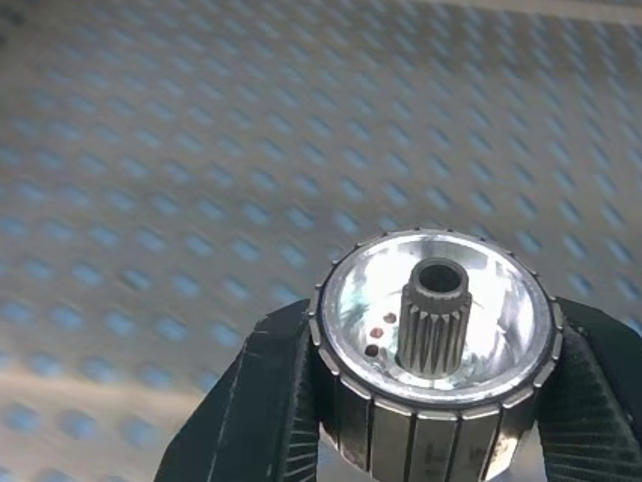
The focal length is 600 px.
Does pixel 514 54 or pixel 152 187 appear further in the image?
pixel 514 54

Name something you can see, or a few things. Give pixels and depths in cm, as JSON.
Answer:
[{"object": "metal rollers", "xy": [436, 315], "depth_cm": 7.7}]

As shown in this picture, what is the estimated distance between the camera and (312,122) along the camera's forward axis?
26.4 centimetres

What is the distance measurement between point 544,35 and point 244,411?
29.9cm

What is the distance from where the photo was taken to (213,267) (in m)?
0.22

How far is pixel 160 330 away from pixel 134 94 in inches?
4.87

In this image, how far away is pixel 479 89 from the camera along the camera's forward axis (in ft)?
0.92

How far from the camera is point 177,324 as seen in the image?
20.3 cm

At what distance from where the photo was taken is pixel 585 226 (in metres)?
0.23

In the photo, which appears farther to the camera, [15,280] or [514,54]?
[514,54]

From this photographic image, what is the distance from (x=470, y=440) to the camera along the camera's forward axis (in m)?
0.08

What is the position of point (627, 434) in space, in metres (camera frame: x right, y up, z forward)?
(0.033, -0.021, 0.062)

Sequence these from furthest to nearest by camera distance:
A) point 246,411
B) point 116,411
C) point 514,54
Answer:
1. point 514,54
2. point 116,411
3. point 246,411

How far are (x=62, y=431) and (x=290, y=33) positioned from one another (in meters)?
0.21

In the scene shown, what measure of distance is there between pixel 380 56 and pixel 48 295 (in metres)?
0.18

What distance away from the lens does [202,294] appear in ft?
0.69

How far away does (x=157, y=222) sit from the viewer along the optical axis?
9.03 inches

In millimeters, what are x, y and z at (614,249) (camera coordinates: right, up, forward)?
(114, -3, 223)
